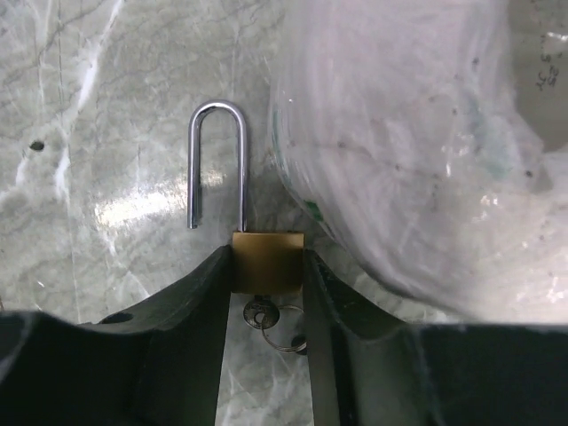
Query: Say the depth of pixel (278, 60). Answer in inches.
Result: 5.6 inches
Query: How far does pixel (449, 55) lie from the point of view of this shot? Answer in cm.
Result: 5.4 centimeters
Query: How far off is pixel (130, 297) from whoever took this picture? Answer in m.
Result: 0.152 meters
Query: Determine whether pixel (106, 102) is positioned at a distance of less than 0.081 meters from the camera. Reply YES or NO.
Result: NO
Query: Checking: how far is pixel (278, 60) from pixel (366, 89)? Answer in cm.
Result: 10.0 centimeters
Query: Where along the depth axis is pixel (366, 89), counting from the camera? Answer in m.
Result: 0.054 meters
